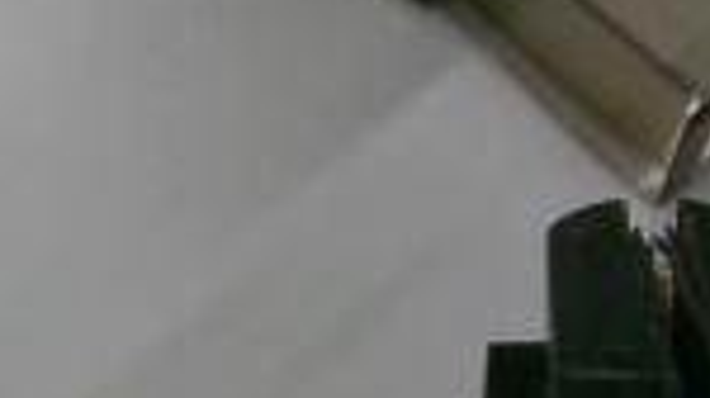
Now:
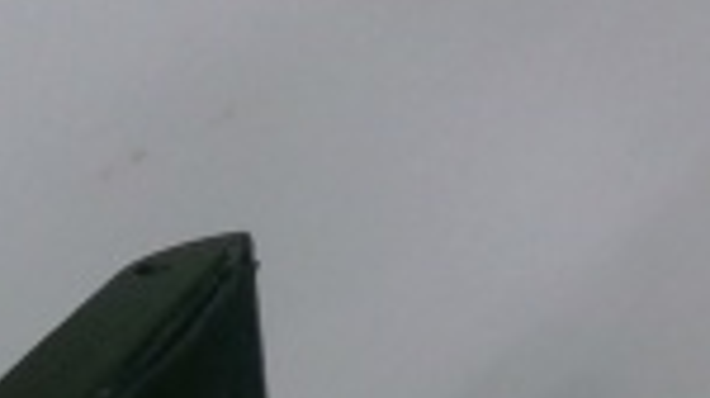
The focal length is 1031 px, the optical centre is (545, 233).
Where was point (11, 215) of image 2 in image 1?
out of view
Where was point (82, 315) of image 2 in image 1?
on the gripper
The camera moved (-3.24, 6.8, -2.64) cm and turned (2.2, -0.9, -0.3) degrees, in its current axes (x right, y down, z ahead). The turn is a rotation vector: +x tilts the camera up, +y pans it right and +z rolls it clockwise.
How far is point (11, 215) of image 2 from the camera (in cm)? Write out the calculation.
In image 1: out of view, so can't triangulate
Depth by eye ≈ 18.3 cm
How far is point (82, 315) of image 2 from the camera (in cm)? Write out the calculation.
In image 1: it moves with the camera, so can't triangulate
Depth by eye ≈ 8.1 cm
